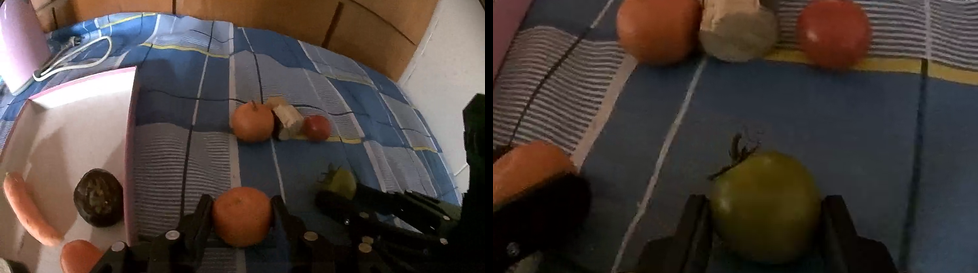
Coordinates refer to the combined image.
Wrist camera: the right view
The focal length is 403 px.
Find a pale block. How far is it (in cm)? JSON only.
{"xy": [741, 23], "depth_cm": 15.5}
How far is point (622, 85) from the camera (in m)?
0.18
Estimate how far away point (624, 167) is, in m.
0.15
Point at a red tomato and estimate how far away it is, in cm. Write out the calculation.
Position in the image: (834, 33)
Endpoints: (796, 33), (872, 33)
Size in pixels = 872 − 796 = 76 px
True size ≈ 3.0 cm
Depth = focal length × true size / size in pixels = 403 × 3.0 / 76 = 15.9 cm
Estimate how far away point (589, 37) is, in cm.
19.9
